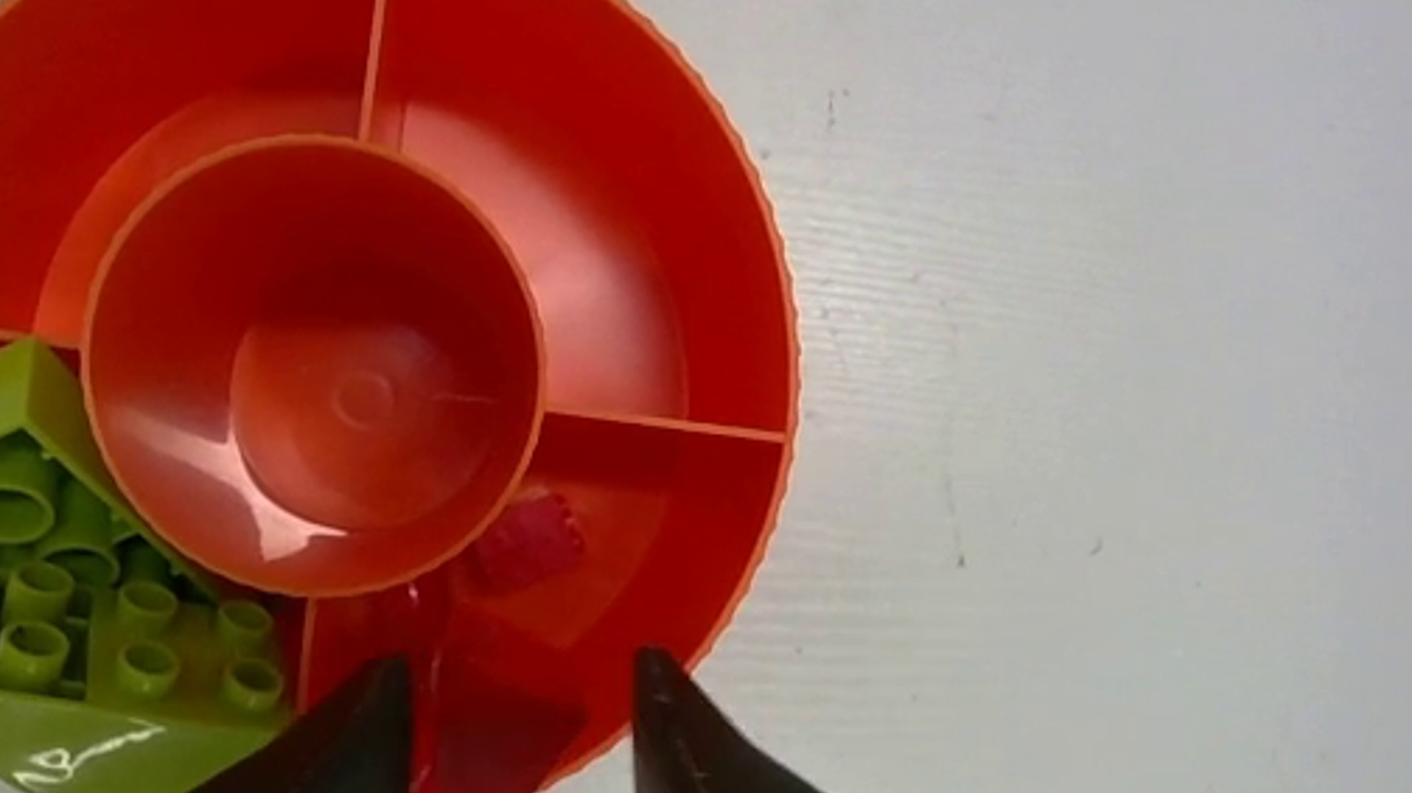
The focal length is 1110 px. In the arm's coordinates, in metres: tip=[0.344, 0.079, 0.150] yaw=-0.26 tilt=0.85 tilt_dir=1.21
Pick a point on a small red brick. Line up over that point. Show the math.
Small red brick: pixel (533, 539)
Where the gripper would land: (494, 611)
Offset right in the image ≈ 0.008 m
Offset up in the image ≈ 0.016 m
Image right, in the arm's axes = (cos(yaw), sin(yaw)) = (cos(-0.26), sin(-0.26)) = (0.966, -0.257)
Image up, in the arm's axes = (-sin(yaw), cos(yaw)) = (0.257, 0.966)
Move = offset right × image right + offset up × image up = 0.008 × (0.966, -0.257) + 0.016 × (0.257, 0.966) = (0.012, 0.013) m
Goal = tip + move = (0.344, 0.079) + (0.012, 0.013) = (0.356, 0.092) m
Length of the move = √(0.012² + 0.013²) = 0.018 m
Lined up already (within 0.02 m)? 0.018 < 0.02, so yes
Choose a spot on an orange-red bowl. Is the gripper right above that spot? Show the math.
Orange-red bowl: pixel (738, 245)
Where the gripper would land: (494, 611)
Offset right in the image ≈ 0.040 m
Offset up in the image ≈ 0.067 m
Image right, in the arm's axes = (cos(yaw), sin(yaw)) = (cos(-0.26), sin(-0.26)) = (0.966, -0.257)
Image up, in the arm's axes = (-sin(yaw), cos(yaw)) = (0.257, 0.966)
Move = offset right × image right + offset up × image up = 0.040 × (0.966, -0.257) + 0.067 × (0.257, 0.966) = (0.056, 0.054) m
Goal = tip + move = (0.344, 0.079) + (0.056, 0.054) = (0.400, 0.133) m
Length of the move = √(0.056² + 0.054²) = 0.078 m
Lined up (within 0.02 m)? 0.078 ≥ 0.02, so no
